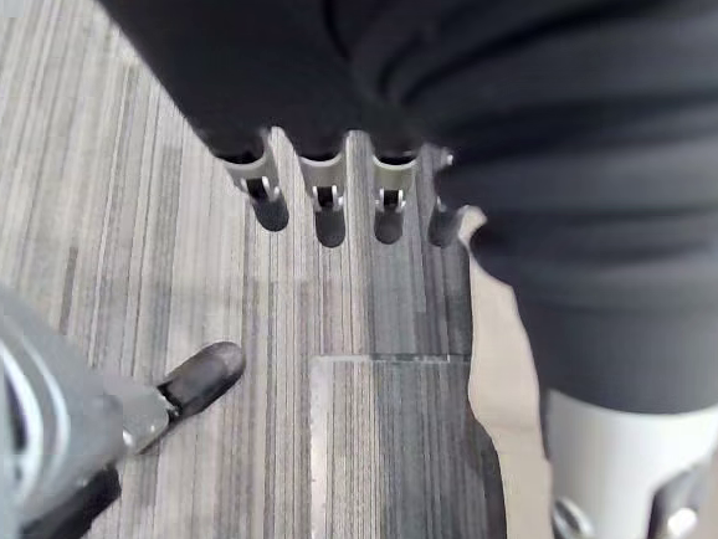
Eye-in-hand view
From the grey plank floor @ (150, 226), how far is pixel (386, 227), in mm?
455 mm.
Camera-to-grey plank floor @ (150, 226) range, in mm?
523 mm.
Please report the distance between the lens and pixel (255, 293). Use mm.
529 mm.
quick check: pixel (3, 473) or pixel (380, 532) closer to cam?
Pixel (3, 473).
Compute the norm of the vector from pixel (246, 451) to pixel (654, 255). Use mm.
521 mm.
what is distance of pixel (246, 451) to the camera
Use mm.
477 mm.
